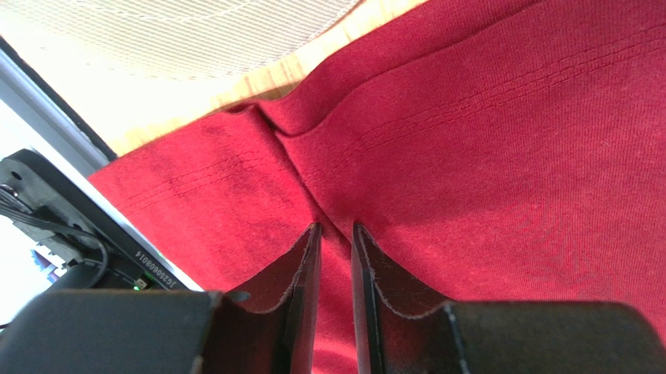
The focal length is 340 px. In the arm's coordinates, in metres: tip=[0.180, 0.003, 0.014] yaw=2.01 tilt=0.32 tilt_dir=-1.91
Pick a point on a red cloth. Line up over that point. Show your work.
Red cloth: pixel (468, 134)
Spot straight below the gripper: (337, 228)
Offset right in the image ≈ 0.045 m
Offset up in the image ≈ 0.051 m
Image right, in the arm's axes = (cos(yaw), sin(yaw)) = (cos(2.01), sin(2.01)) = (-0.425, 0.905)
Image up, in the arm's axes = (-sin(yaw), cos(yaw)) = (-0.905, -0.425)
Move = offset right · image right + offset up · image up = 0.045 · (-0.425, 0.905) + 0.051 · (-0.905, -0.425) = (-0.065, 0.019) m
Goal = tip + move = (0.180, 0.003) + (-0.065, 0.019) = (0.115, 0.022) m
Length of the move = √((-0.065)² + 0.019²) = 0.068 m
Lined up already (within 0.02 m)? 0.068 ≥ 0.02, so no
